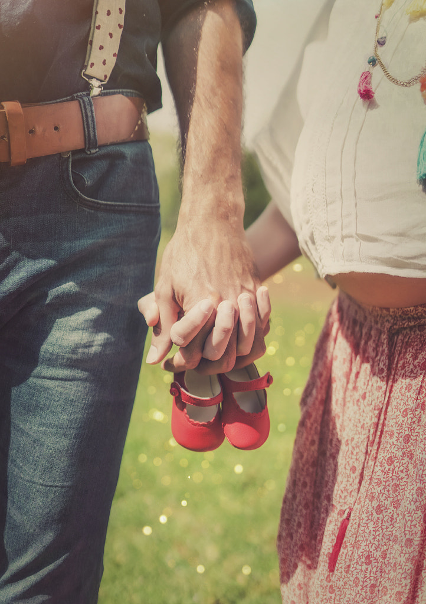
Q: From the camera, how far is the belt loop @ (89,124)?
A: 68.9 cm
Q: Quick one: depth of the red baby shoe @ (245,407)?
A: 79.1 cm
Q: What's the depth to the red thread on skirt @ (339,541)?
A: 76.7 cm
